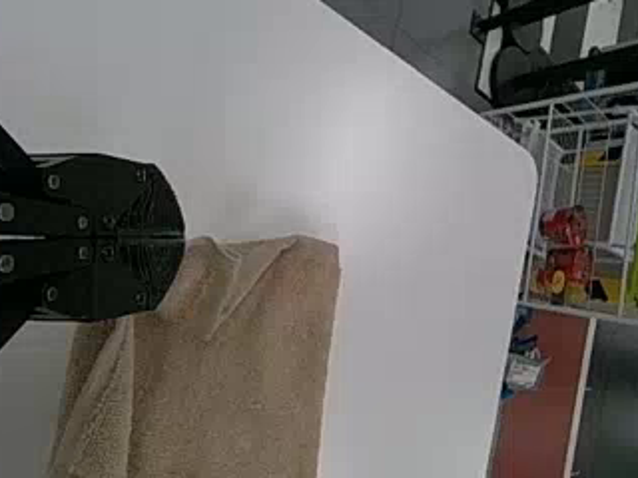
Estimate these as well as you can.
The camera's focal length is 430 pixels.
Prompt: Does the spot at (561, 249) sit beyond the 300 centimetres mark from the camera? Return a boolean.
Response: False

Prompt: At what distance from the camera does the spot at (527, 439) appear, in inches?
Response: 87.3 inches

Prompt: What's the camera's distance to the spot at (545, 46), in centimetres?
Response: 215.9 centimetres

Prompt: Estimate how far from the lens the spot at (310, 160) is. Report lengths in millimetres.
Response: 349 millimetres

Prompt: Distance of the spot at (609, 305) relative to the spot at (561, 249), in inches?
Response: 35.4 inches

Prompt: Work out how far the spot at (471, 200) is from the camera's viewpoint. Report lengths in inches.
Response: 18.7 inches

